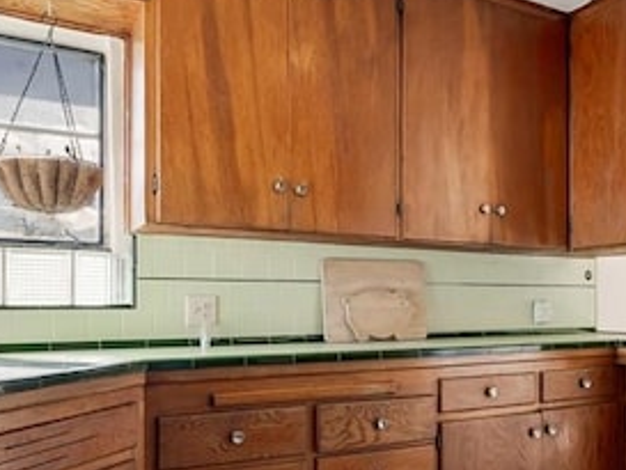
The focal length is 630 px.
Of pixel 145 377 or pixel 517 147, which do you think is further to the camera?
pixel 517 147

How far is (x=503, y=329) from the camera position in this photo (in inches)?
120

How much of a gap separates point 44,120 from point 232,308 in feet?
3.07

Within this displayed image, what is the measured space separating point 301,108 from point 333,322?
875 mm

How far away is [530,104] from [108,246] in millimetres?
1901

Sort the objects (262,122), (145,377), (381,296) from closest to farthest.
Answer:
(145,377), (262,122), (381,296)

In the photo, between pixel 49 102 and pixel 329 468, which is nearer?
pixel 329 468

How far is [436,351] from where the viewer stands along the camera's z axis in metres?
2.22

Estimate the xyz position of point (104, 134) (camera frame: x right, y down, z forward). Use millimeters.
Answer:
(-753, -357, 2520)

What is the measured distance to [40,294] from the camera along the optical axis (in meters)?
2.34

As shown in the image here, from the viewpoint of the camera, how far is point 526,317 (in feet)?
10.2

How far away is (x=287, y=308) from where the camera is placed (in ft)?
8.59

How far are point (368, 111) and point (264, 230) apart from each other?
0.63 meters

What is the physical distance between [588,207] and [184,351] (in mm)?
1890

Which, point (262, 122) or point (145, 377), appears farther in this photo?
point (262, 122)

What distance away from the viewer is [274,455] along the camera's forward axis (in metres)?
1.97

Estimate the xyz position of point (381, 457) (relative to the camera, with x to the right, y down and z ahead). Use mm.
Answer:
(245, 777, 2112)

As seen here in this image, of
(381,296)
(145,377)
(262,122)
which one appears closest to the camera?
(145,377)

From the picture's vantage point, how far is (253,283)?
2570mm

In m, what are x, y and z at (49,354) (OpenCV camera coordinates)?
(-0.86, 0.41, 2.18)

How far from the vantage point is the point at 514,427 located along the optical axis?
7.68ft

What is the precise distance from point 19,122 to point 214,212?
0.77 m

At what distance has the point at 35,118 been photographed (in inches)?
96.0
